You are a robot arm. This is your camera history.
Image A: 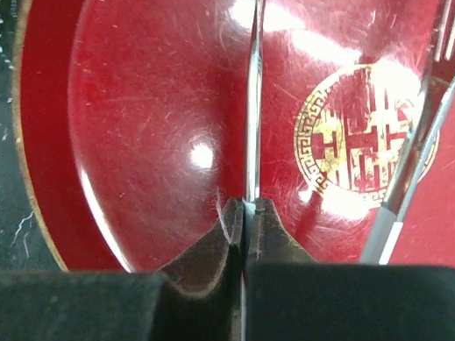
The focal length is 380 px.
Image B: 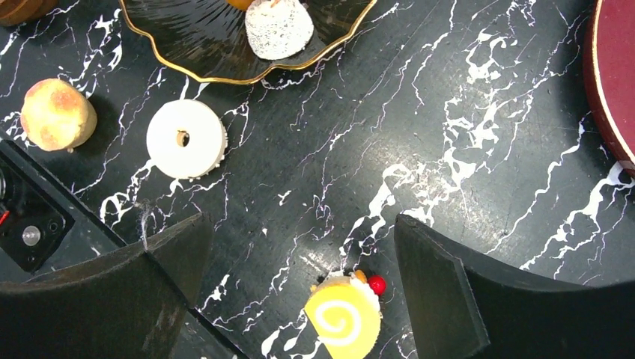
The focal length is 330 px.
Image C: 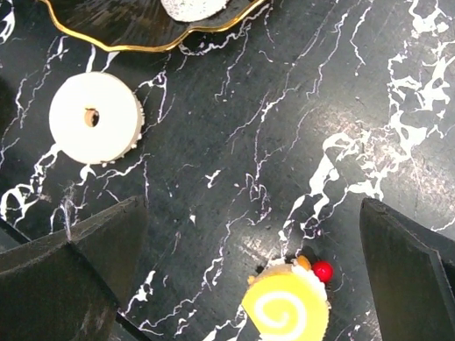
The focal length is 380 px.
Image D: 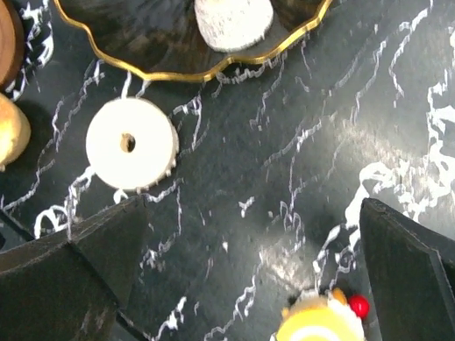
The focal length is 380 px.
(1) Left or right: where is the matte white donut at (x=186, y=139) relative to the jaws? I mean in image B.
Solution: Hmm, left.
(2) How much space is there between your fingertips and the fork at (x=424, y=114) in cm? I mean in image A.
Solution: roughly 9.6 cm
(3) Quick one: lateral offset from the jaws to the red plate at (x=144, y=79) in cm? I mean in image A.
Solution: Probably 4.9 cm left.
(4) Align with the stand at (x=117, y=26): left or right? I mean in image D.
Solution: Looks like left.
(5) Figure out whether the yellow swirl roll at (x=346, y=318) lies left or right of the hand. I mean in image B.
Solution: My answer: right.
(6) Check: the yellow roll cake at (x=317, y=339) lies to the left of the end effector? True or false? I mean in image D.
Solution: false
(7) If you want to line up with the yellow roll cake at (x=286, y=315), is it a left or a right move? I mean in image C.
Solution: Right for the yellow roll cake at (x=286, y=315).
